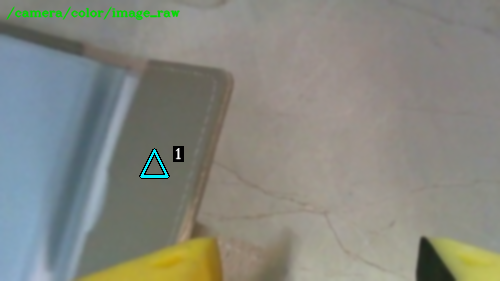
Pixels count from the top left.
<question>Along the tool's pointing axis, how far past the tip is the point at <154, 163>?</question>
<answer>Around 2.4 inches forward.</answer>
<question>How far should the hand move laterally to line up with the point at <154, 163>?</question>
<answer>Estimate: 2.3 inches to the left.</answer>
